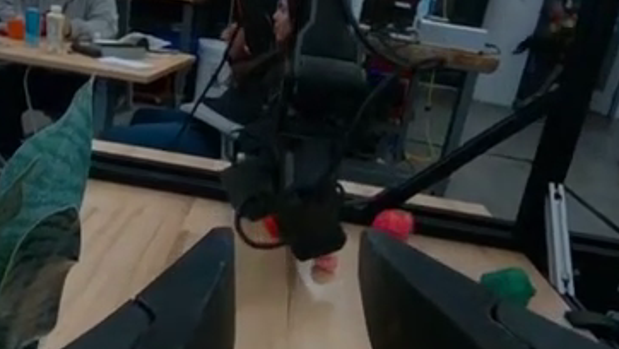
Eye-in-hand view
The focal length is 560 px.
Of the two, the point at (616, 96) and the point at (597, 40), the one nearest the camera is the point at (597, 40).
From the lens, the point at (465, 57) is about 2.533 m away.
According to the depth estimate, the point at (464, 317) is 0.072 m from the camera.
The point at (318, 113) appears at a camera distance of 0.525 m.
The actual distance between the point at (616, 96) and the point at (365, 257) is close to 6.234 m.
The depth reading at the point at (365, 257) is 0.105 m.
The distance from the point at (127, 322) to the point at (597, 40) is 0.790 m.
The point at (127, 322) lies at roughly 0.066 m from the camera.
